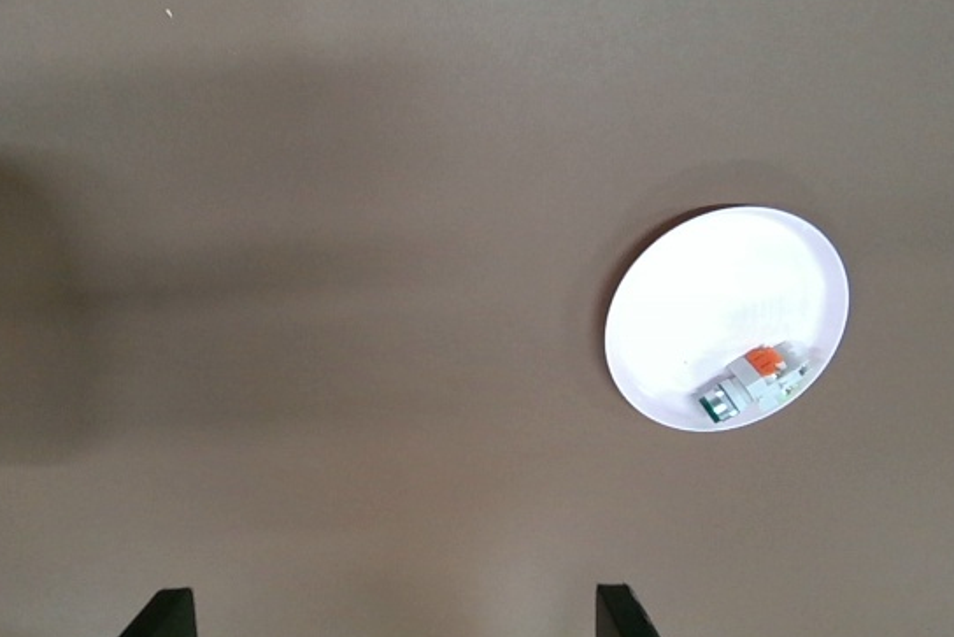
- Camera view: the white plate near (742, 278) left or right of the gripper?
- Right.
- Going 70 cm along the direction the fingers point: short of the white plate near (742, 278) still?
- No.
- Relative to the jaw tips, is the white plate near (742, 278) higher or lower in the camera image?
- Higher.
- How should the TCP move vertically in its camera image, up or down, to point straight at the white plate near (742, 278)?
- Up.
